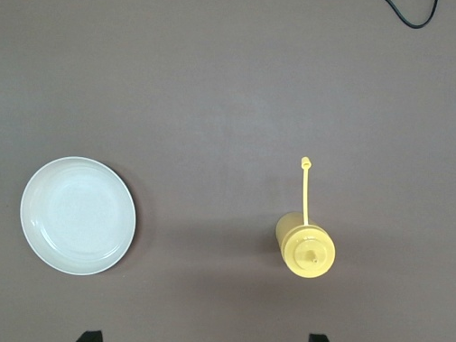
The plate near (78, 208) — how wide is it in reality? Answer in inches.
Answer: Looks like 7.7 inches.
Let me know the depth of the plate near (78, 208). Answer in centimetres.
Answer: Depth: 59.4 centimetres.
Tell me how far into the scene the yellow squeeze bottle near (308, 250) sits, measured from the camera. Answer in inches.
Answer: About 16.2 inches from the camera.
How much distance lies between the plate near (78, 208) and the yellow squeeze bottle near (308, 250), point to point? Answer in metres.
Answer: Approximately 0.400 metres.
